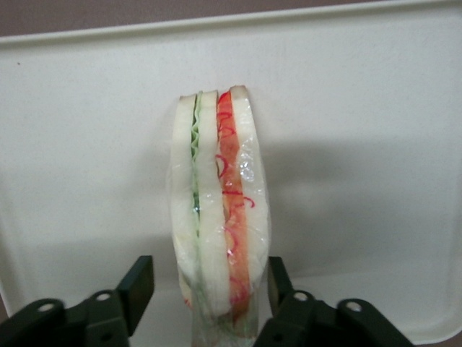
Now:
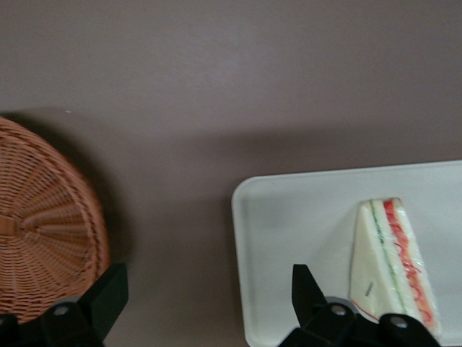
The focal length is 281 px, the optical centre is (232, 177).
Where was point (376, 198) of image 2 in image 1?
[208, 91]
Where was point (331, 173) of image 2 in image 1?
[118, 40]
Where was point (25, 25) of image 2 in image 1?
out of view
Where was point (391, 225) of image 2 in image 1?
[221, 128]
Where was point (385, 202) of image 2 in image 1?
[220, 95]
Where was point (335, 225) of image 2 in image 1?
[144, 143]
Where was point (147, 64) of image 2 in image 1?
out of view
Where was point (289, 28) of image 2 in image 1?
out of view
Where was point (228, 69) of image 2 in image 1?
out of view
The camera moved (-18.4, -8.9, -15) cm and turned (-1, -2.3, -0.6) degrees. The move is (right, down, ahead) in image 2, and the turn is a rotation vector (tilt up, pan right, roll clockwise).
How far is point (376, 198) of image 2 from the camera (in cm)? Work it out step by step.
In image 1: (208, 91)
Lens distortion: small
Without the rotation = (208, 91) rotated by (1, 2.3, 0.6) degrees = (220, 86)
Shift in x = 220 - 376 = -156 px
Pixels from centre = 220 - 232 = -12 px
Depth = (focal length * move right - pixels from centre * move ahead) / shift = (281 * (-18.4) - (-12) * (-15)) / (-156) = (-5170.4 - 180) / (-156) = -5350.4 / (-156) = 34.3 cm
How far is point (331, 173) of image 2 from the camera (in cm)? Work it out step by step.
In image 1: (118, 40)
Lens distortion: small
Without the rotation = (118, 40) rotated by (1, 2.3, 0.6) degrees = (131, 35)
Shift in x = 131 - 331 = -200 px
Pixels from centre = 131 - 232 = -101 px
Depth = (focal length * move right - pixels from centre * move ahead) / shift = (281 * (-18.4) - (-101) * (-15)) / (-200) = (-5170.4 - 1515) / (-200) = -6685.4 / (-200) = 33.4 cm
